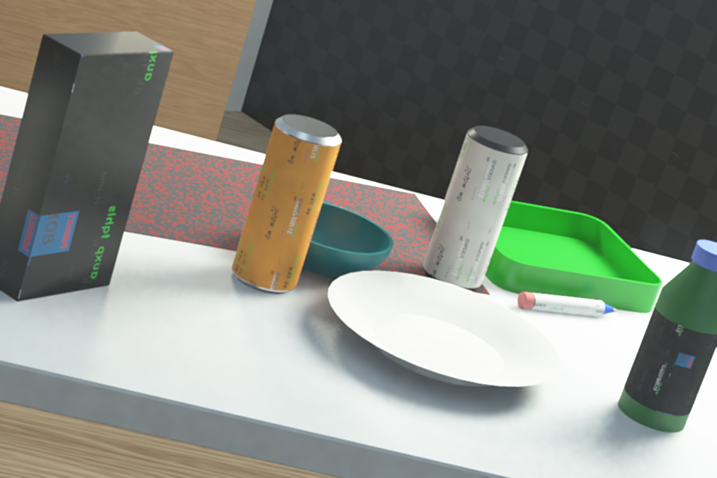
Query: The can located at <286, 204> — how long is it?
Result: 0.5 feet
Query: Given the tray and the box, return the one farther from the camera.
Result: The tray
Query: Straight-line distance, the plate located at <444, 330> to the box located at <78, 160>?
Result: 1.2 feet
Query: What's the z-distance of the plate located at <444, 330> from the camera?
Result: 5.0 feet
Query: Confirm or deny: the can located at <286, 204> is wider than 0.08 feet. (Y/N)
Result: Y
